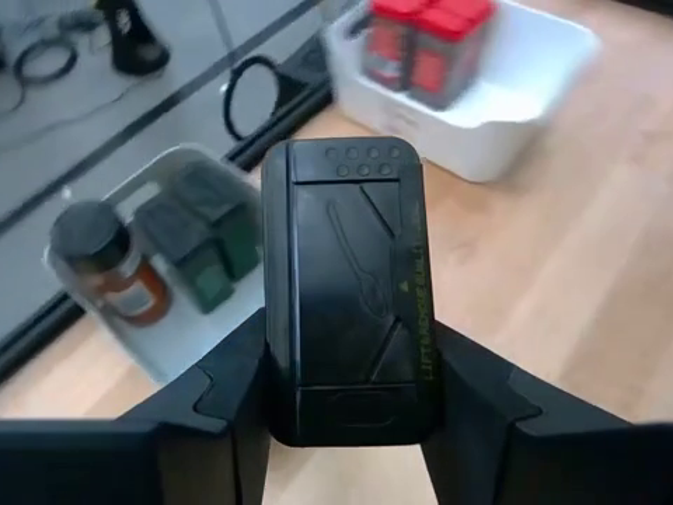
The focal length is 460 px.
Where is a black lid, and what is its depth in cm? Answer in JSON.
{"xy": [90, 239], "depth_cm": 26.9}
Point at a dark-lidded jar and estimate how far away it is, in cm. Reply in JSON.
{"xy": [110, 264], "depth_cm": 27.8}
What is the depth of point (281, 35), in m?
1.967
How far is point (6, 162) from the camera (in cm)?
171.4
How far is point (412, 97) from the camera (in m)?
0.446
